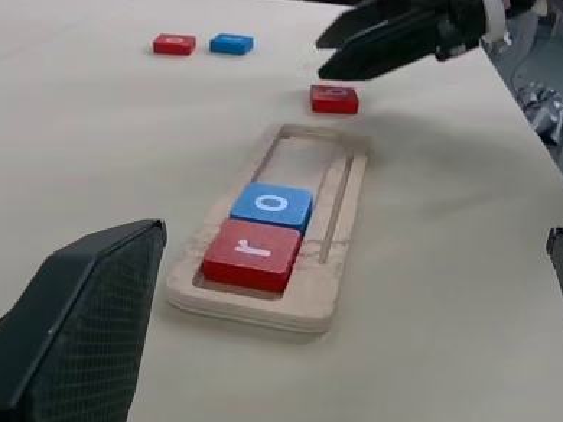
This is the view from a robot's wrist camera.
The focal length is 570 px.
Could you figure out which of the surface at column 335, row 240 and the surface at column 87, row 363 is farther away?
the surface at column 335, row 240
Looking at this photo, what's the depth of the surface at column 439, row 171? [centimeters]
30.9 centimetres
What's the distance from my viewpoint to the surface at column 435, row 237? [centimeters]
25.6 centimetres
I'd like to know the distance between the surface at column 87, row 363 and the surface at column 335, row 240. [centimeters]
16.5 centimetres
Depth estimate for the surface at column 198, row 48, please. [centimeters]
49.7 centimetres
